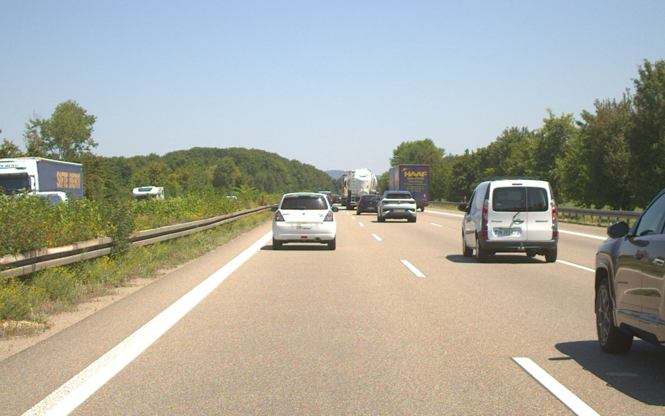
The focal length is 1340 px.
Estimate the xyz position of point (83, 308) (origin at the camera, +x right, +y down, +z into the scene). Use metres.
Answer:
(-3.20, 1.28, 17.25)

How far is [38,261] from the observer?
17.6 meters

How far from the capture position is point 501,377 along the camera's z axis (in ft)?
36.3

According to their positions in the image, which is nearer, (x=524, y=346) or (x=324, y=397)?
(x=324, y=397)

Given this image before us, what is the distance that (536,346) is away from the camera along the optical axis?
1341 centimetres

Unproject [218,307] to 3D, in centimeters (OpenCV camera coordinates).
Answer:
(-150, 131, 1762)

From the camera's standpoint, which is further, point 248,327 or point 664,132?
point 664,132

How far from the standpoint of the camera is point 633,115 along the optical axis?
7763 centimetres

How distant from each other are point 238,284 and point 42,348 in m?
8.95

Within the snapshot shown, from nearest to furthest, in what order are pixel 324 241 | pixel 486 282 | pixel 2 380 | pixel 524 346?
pixel 2 380
pixel 524 346
pixel 486 282
pixel 324 241

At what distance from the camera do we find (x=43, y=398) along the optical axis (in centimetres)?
998

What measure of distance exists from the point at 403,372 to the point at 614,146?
229 feet

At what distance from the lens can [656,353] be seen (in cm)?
1128

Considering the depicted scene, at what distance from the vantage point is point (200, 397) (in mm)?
9993

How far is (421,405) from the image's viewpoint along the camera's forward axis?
9.68 meters

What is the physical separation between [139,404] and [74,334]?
477 cm

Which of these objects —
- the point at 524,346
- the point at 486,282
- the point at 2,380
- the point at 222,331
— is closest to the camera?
the point at 2,380

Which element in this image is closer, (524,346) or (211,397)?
(211,397)

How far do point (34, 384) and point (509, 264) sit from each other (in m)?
18.6

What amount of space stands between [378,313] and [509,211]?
1136 centimetres

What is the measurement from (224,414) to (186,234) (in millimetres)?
22342

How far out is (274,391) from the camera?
33.9 feet

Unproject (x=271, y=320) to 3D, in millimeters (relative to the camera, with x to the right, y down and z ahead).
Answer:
(-724, 1325, 15846)
